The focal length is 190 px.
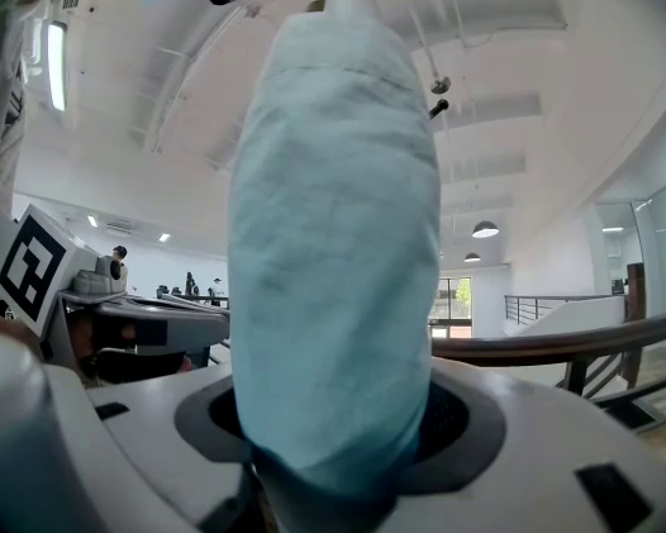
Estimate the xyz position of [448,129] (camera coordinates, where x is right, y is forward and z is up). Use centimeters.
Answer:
(186.8, 242.5, 221.4)

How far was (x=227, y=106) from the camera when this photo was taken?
2222 mm

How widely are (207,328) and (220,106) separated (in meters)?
3.640

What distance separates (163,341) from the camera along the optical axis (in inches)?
4.08

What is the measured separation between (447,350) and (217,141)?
4266mm

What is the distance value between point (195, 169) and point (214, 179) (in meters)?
0.479

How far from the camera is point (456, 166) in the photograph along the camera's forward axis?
122.83 inches

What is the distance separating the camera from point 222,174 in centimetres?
362.6

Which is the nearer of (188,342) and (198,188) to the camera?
(188,342)

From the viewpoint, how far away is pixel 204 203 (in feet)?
14.241

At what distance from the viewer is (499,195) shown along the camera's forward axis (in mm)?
3500

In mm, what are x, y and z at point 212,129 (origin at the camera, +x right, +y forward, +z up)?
(-2096, 2579, 2373)

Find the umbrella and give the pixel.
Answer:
(333, 261)

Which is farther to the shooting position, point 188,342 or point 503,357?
point 503,357

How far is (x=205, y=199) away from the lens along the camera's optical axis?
4240 millimetres

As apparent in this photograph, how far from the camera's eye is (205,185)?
3.817 metres

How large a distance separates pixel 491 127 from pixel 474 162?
0.843 metres
